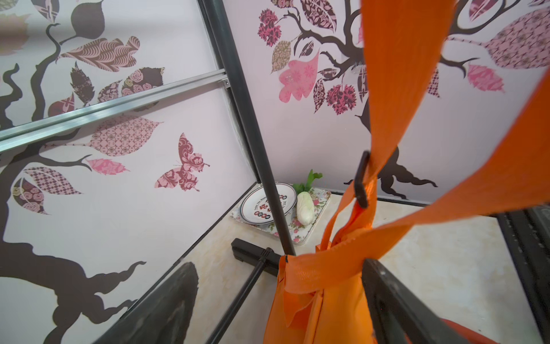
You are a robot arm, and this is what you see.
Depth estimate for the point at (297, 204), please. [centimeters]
59.1 cm or so.

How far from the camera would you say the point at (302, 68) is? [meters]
That's 0.578 m.

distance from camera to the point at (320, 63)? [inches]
Depth: 21.4 in.

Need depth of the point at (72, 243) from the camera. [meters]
Roughly 0.422 m.

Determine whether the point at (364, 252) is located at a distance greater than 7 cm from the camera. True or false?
True

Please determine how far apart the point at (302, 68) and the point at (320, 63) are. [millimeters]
About 57 mm.

